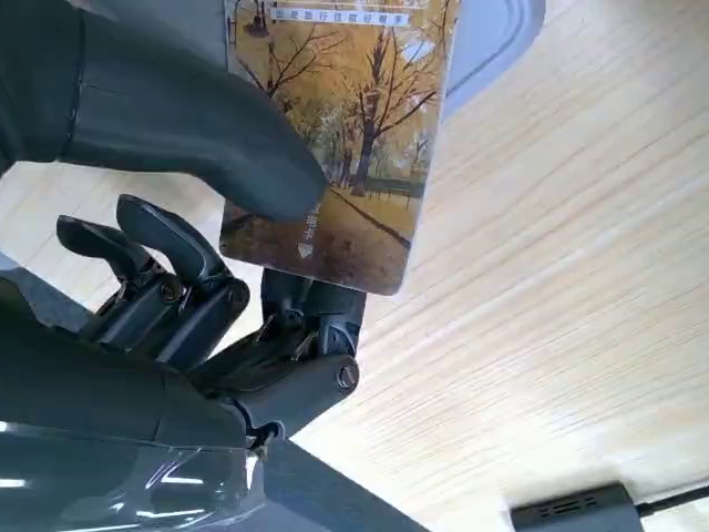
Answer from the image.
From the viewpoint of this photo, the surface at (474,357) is 9.4 in away.
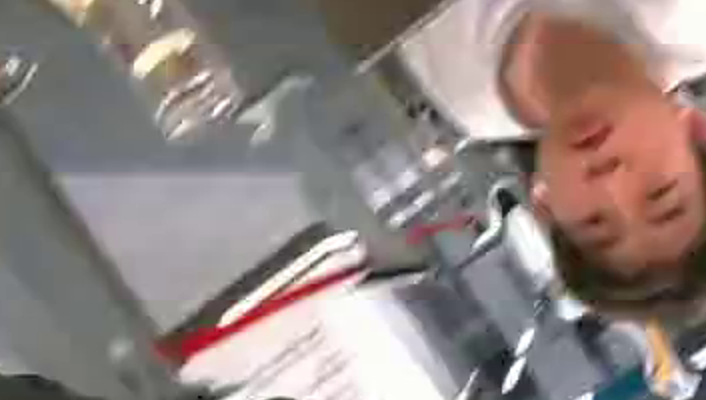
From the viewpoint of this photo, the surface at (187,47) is 23.8 in away.
